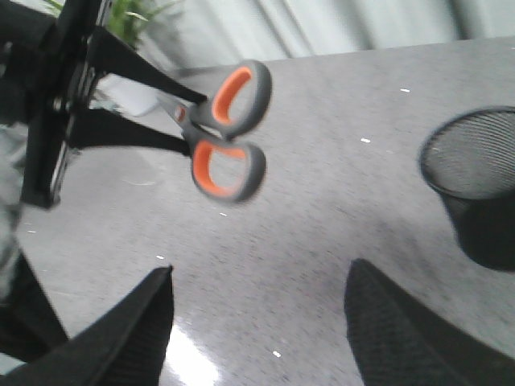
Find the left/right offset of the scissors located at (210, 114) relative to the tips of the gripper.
Lining my fingers up with the scissors located at (210, 114) takes a sideways move of 0.029 m left.
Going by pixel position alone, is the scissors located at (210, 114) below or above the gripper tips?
In the image, the scissors located at (210, 114) is above the gripper tips.
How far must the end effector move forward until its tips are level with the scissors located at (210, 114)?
The axial distance from the jaws to the scissors located at (210, 114) is 0.141 m.
